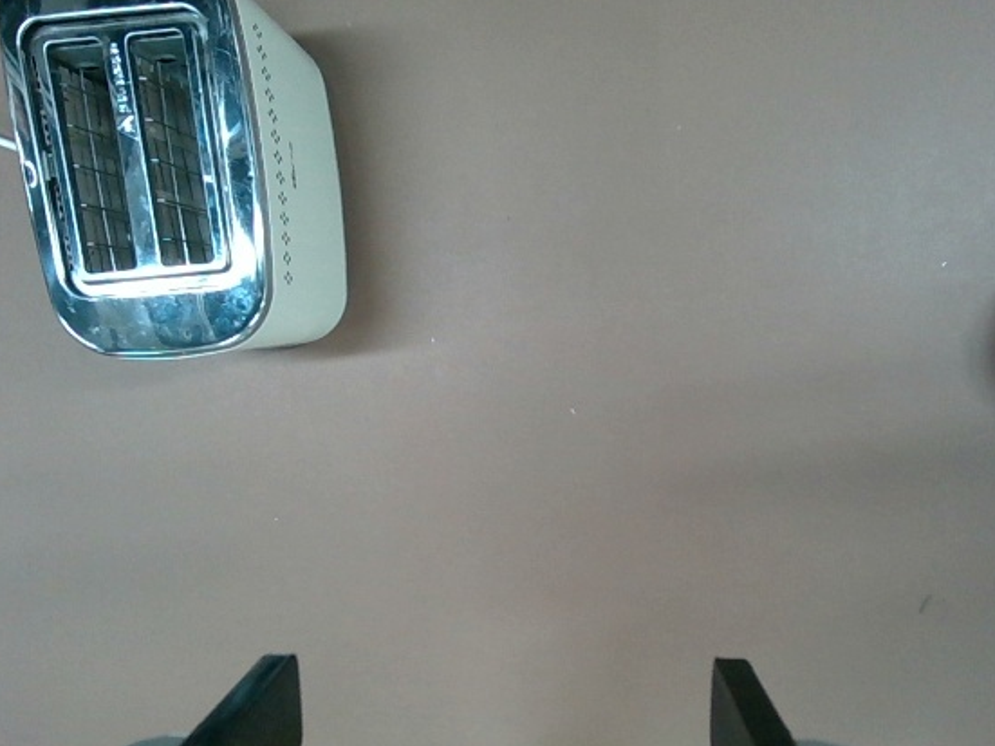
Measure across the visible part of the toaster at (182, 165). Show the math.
Physical size ≈ 20.9 cm
Edges: (27, 183), (333, 149)
Apparent size = √((333 − 27)² + (183 − 149)²) = 308 px
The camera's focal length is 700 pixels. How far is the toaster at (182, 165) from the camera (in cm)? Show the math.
Depth = focal length × physical size / apparent size = 700 × 20.9 / 308 = 47.5 cm
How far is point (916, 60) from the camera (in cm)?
56.6
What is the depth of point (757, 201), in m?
0.588
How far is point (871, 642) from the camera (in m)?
0.646
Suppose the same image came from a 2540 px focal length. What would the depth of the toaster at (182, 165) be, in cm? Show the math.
Depth = focal length × physical size / apparent size = 2540 × 20.9 / 308 = 172.4 cm
